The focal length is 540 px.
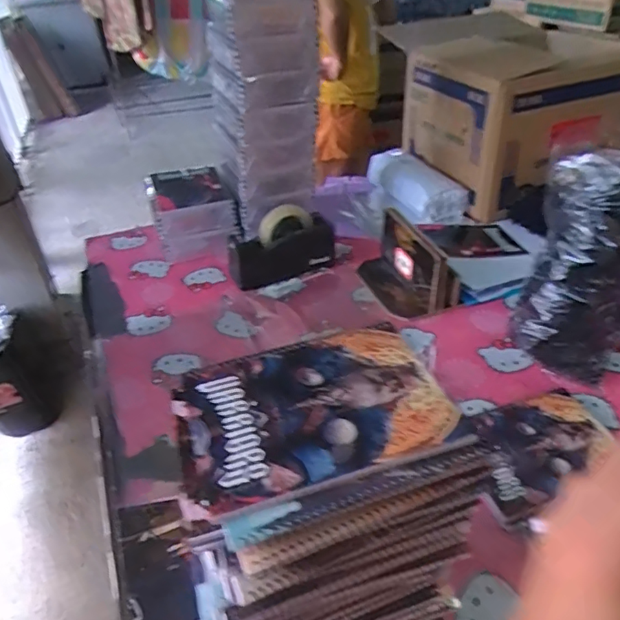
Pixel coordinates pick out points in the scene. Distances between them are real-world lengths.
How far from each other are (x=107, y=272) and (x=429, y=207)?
0.704 meters

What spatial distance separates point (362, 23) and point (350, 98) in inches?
11.14

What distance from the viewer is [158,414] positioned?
808 mm

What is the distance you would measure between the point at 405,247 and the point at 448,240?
0.309 m

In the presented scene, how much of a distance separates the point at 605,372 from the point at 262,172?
71.4 centimetres

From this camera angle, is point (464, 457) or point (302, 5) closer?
point (464, 457)

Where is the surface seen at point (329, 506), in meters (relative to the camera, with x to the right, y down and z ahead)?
(0.013, 0.131, 0.360)

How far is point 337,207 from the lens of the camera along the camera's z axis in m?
1.395

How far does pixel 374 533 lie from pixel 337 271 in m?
0.765

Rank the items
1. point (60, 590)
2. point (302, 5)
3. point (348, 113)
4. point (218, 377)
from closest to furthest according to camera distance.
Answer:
point (218, 377)
point (302, 5)
point (60, 590)
point (348, 113)

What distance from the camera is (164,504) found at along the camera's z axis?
26.70 inches

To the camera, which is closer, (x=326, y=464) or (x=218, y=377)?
(x=326, y=464)

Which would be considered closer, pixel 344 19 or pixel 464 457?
pixel 464 457

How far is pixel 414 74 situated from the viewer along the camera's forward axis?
1.342 m

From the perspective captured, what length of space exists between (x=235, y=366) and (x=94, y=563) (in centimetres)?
140.7

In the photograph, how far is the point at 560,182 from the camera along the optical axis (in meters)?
0.689

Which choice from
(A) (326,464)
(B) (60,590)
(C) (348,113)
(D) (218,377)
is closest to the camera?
(A) (326,464)

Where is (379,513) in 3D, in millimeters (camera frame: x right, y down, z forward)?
(48, 140, 371)

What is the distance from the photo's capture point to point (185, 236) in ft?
3.635

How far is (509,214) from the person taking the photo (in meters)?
1.234

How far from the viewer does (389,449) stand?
0.385m

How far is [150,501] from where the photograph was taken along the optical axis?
0.683m

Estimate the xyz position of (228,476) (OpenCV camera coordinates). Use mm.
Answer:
(-57, 116, 377)
